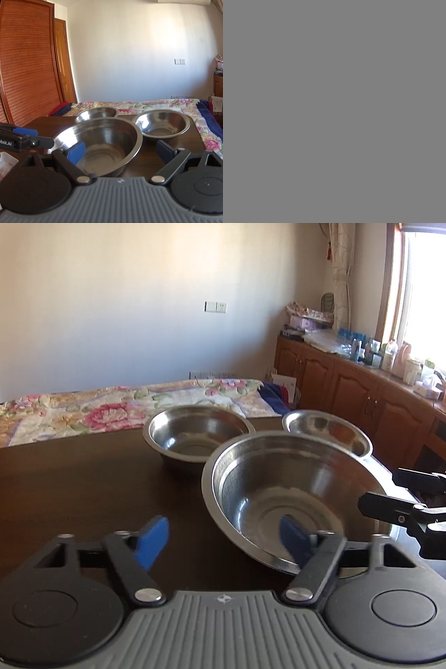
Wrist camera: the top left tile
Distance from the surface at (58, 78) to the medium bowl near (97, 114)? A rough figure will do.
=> ~110 cm
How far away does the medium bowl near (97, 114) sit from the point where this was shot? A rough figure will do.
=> ~36 cm
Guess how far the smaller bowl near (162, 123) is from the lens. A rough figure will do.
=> ~27 cm
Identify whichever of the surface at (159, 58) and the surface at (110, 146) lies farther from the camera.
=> the surface at (159, 58)
